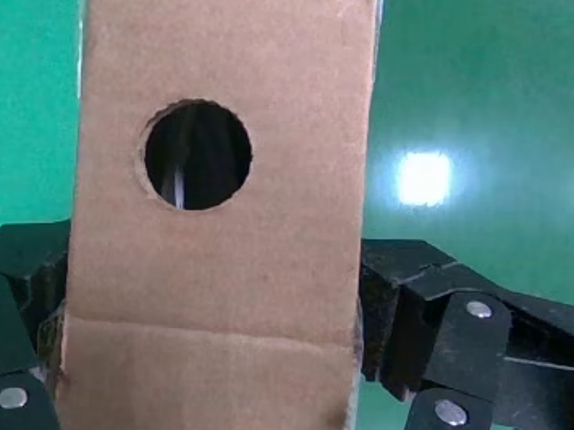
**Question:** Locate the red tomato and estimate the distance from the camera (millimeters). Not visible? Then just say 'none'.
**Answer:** none

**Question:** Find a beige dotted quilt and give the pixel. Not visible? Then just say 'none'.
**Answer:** none

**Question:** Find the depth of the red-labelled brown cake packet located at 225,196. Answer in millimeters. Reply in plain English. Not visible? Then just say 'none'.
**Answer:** none

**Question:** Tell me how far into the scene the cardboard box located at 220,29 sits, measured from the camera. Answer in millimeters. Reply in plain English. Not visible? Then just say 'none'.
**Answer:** The depth is 115 mm.

